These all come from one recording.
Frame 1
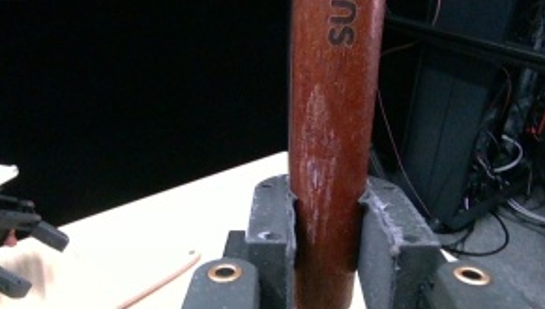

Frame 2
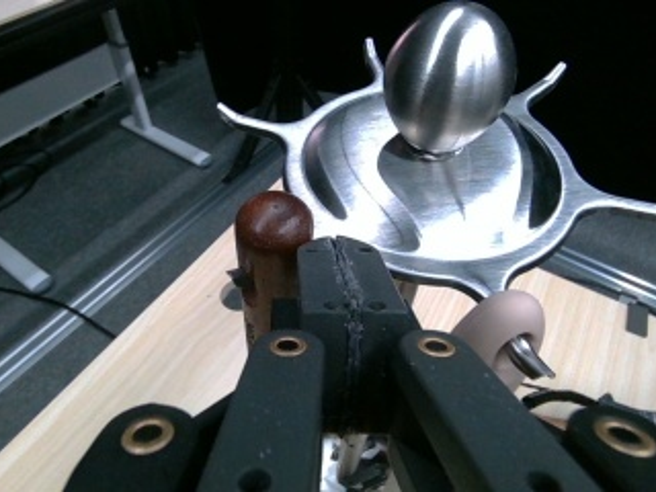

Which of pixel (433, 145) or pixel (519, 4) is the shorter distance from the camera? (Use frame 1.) It looks like pixel (519, 4) is nearer.
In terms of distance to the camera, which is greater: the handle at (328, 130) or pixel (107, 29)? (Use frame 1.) Pixel (107, 29) is the farther one.
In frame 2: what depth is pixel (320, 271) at About 93 mm.
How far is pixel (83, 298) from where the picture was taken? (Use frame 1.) Pixel (83, 298) sits about 468 mm away.
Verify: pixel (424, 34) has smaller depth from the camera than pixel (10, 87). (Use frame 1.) no
